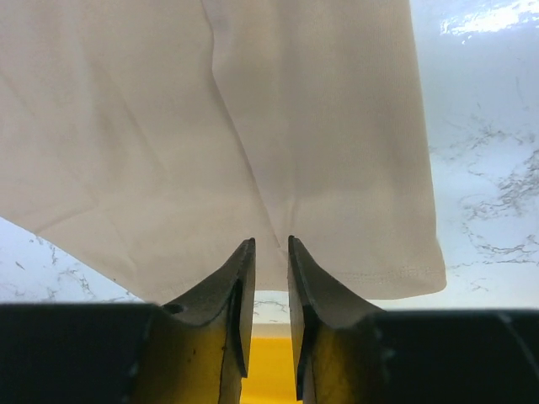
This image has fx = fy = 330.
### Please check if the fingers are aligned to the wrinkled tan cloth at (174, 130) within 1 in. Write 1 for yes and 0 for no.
0

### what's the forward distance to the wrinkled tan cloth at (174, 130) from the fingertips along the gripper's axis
8.3 cm.

